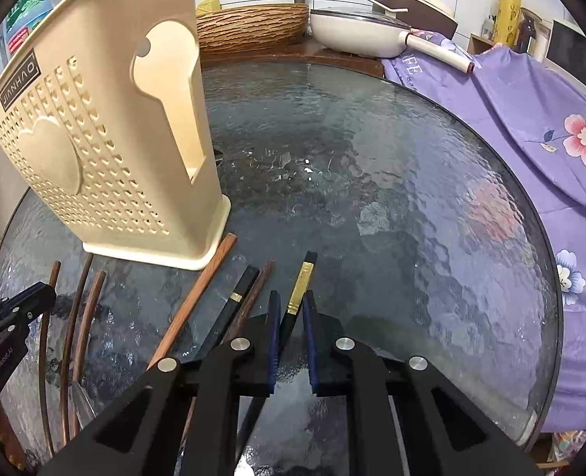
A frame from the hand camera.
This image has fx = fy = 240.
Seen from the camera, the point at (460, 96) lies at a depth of 38.8 cm.
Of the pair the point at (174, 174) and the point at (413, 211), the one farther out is the point at (413, 211).
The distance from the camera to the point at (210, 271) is 13.6 cm.
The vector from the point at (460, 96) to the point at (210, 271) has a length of 62.4 cm.
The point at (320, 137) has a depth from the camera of 22.9 cm.
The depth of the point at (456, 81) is 38.0 cm.
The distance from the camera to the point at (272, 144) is 22.1 cm.
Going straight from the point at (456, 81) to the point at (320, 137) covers 48.1 cm.
